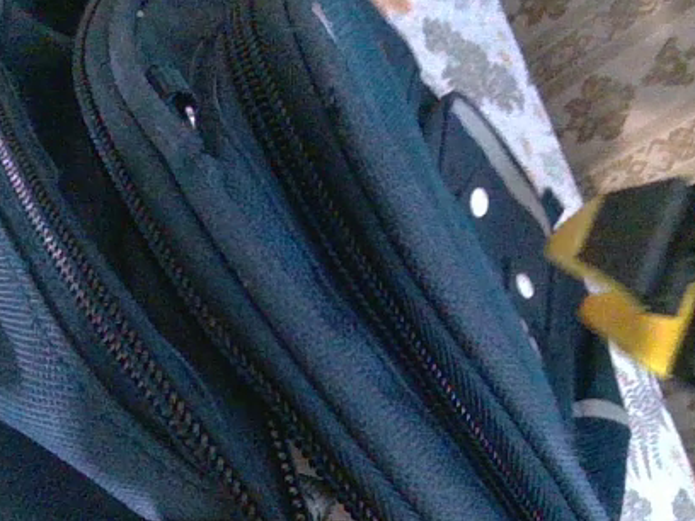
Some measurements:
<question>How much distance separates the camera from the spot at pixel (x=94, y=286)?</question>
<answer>~83 millimeters</answer>
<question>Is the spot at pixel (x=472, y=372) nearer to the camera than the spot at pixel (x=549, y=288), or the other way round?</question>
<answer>The spot at pixel (x=472, y=372)</answer>
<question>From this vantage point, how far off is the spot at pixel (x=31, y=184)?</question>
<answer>~85 millimeters</answer>
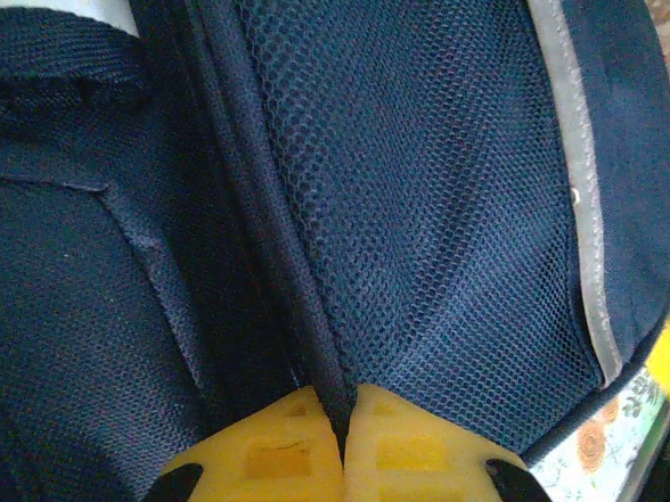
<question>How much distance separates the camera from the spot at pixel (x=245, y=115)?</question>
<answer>~74 millimeters</answer>
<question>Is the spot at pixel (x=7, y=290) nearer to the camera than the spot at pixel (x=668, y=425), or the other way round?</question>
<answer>The spot at pixel (x=7, y=290)</answer>
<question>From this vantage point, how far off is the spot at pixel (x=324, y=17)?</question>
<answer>~80 millimeters</answer>
